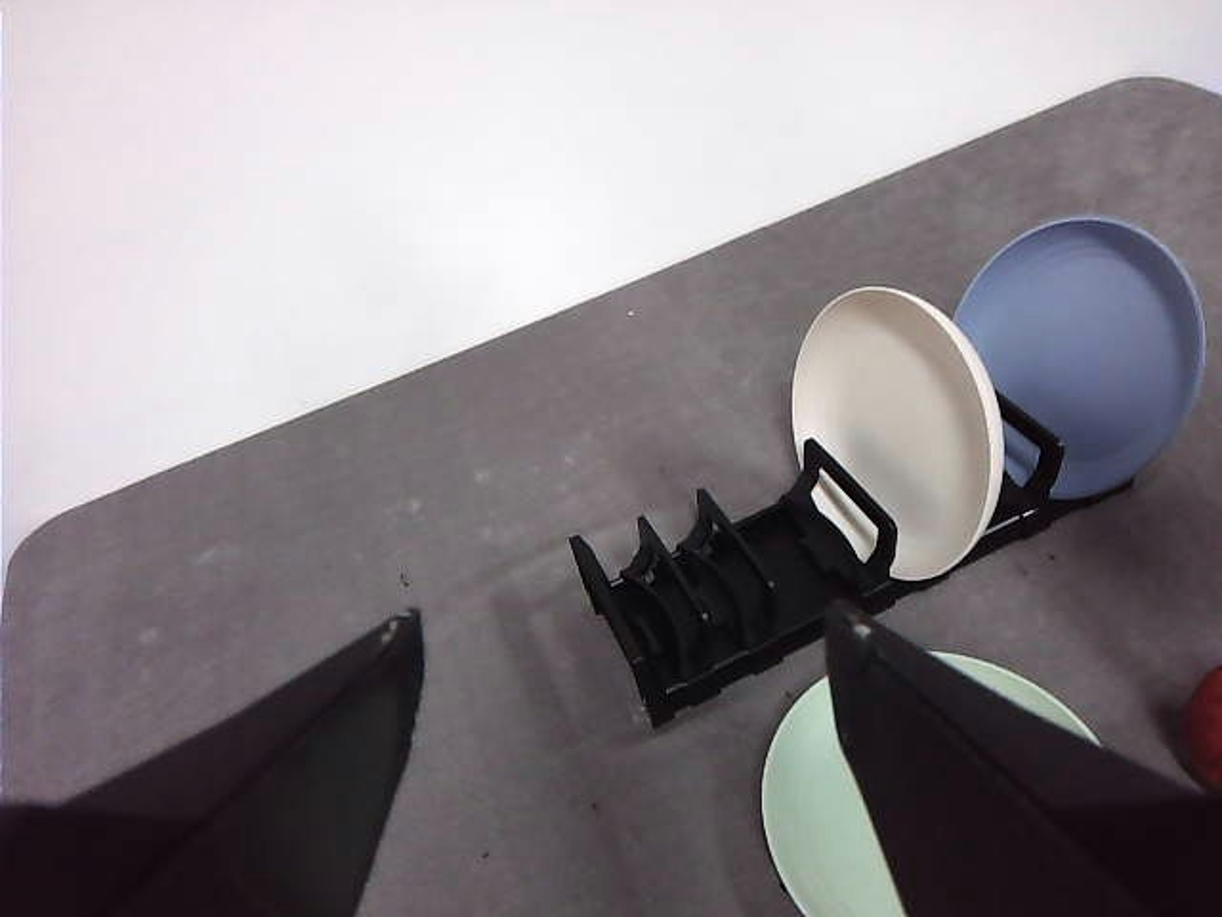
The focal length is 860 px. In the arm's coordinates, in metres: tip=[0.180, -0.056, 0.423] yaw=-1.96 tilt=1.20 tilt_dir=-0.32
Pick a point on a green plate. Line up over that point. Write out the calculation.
Green plate: pixel (821, 812)
Going straight down, the gripper lands: below the picture
Error right in the picture ≈ 0.045 m
Error up in the picture ≈ 0.165 m
Picture right, in the arm's axes = (cos(yaw), sin(yaw)) = (cos(-1.96), sin(-1.96)) = (-0.379, -0.925)
Picture up, in the arm's axes = (-sin(yaw), cos(yaw)) = (0.925, -0.379)
Move = error right * picture right + error up * picture up = 0.045 * (-0.379, -0.925) + 0.165 * (0.925, -0.379) = (0.136, -0.104) m
Target = tip + move = (0.180, -0.056) + (0.136, -0.104) = (0.316, -0.160) m
Distance to move = sqrt(0.136^2 + (-0.104)^2) = 0.171 m
Lined up already (within 0.02 m)? 0.171 >= 0.02, so no
